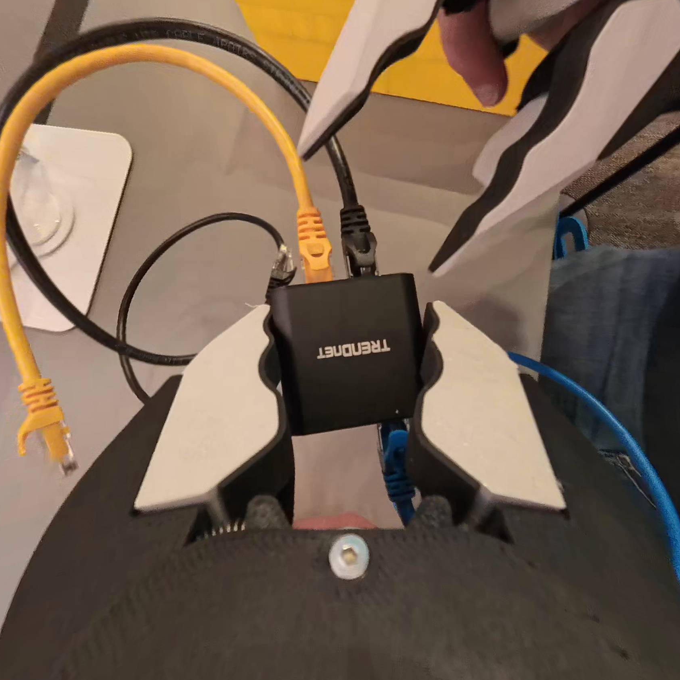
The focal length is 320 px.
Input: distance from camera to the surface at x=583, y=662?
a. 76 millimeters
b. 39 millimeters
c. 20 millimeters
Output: b.
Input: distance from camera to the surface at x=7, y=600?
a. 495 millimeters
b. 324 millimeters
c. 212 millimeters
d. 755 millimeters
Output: b.
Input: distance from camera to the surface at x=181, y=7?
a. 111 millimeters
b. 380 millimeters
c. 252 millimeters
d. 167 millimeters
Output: b.
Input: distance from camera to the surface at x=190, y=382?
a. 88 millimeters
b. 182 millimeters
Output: a.
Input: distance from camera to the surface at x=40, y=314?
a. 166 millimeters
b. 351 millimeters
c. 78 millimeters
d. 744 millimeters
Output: b.
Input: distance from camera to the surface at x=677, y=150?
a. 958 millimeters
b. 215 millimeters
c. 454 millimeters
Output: a.
